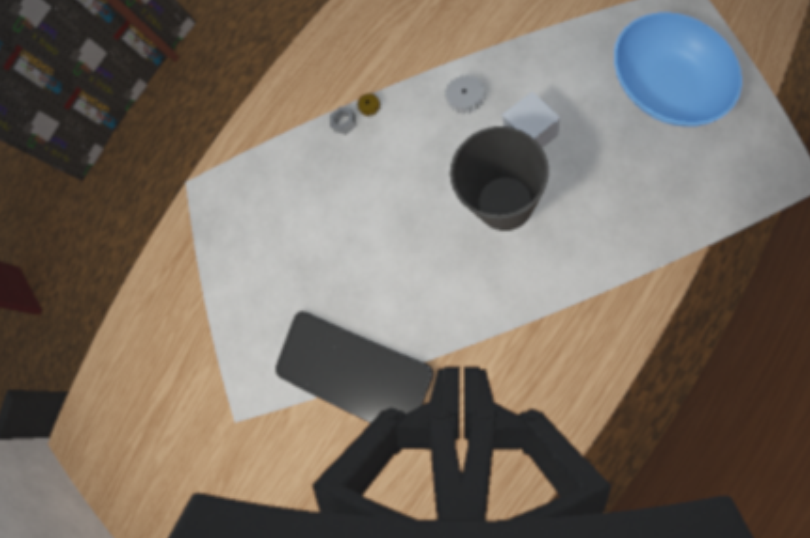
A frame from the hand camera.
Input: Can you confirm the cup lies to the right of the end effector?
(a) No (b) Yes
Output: b
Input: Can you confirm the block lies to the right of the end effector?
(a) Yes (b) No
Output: a
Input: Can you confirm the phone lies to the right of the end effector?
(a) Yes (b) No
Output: b
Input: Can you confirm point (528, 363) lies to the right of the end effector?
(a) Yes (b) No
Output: a
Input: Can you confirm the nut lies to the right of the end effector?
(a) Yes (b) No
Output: b
